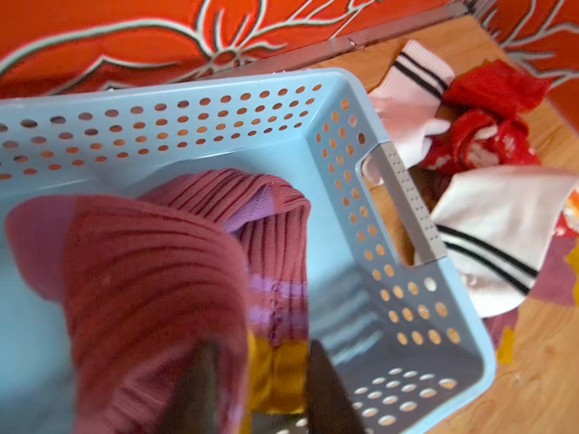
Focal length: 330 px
Along the approach vector, what's the offset from the TCP to the blue basket @ (88, 102) in cm? Answer in JSON.
Answer: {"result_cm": 12.5}
For alignment with the blue basket @ (88, 102), what lateral step should the arm take in cm? Answer in JSON. Count right as positive.
Answer: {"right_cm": -9.8}
